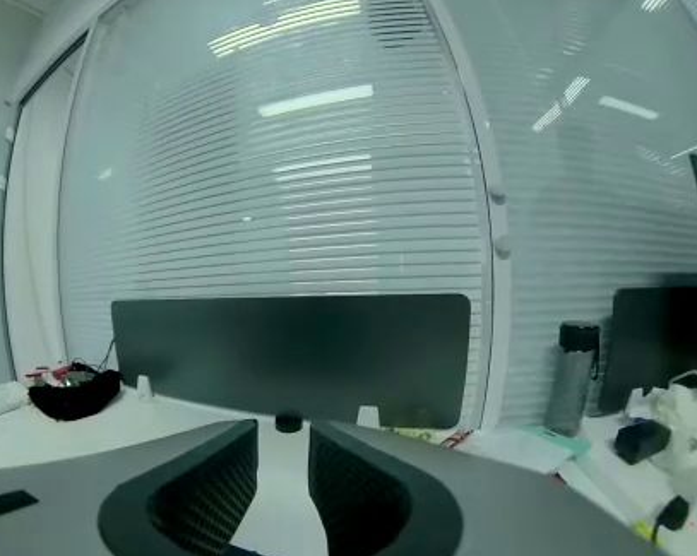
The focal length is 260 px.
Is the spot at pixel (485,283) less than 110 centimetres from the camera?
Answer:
Yes
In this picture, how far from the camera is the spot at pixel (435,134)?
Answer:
45.0 centimetres
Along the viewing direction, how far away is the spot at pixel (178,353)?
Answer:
45.9 centimetres
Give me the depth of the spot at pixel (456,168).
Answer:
44.5 centimetres
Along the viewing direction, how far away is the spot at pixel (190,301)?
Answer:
45.5 centimetres
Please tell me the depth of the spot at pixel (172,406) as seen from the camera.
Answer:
45.0 centimetres
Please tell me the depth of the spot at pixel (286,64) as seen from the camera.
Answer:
48.1 centimetres
